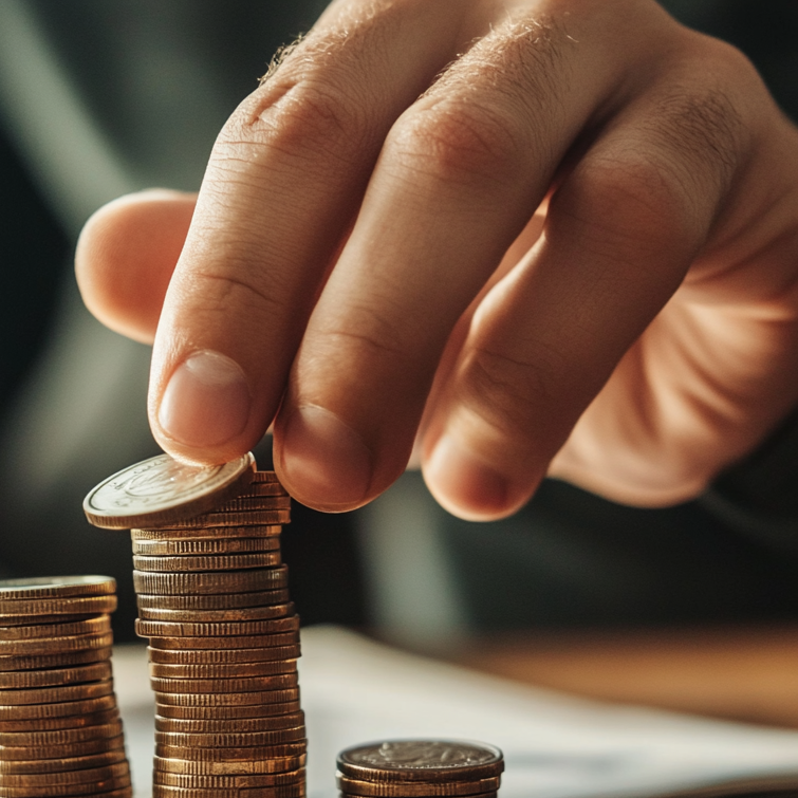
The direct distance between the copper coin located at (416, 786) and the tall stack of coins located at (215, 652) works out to 3 cm.
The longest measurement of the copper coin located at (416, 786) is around 2 cm.
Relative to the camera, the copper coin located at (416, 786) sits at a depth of 23 cm.
